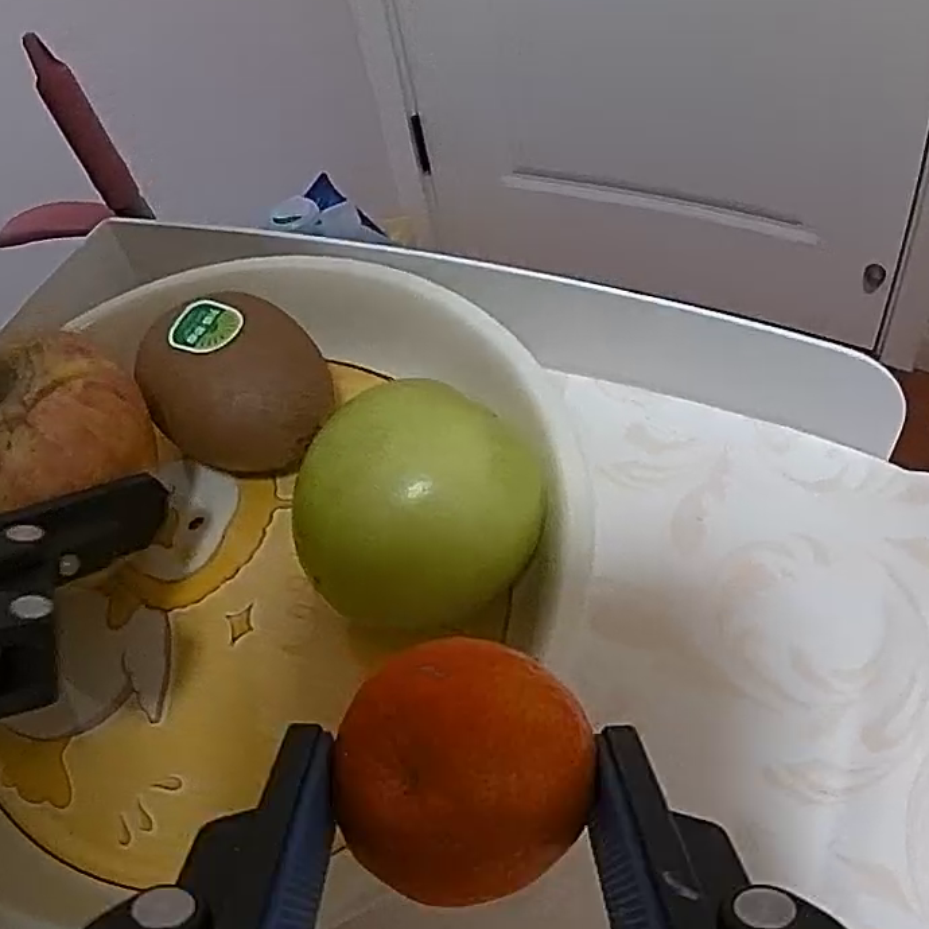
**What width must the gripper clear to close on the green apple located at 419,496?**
5.2 centimetres

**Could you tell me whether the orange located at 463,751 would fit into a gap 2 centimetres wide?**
no

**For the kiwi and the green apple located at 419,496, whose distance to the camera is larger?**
the kiwi

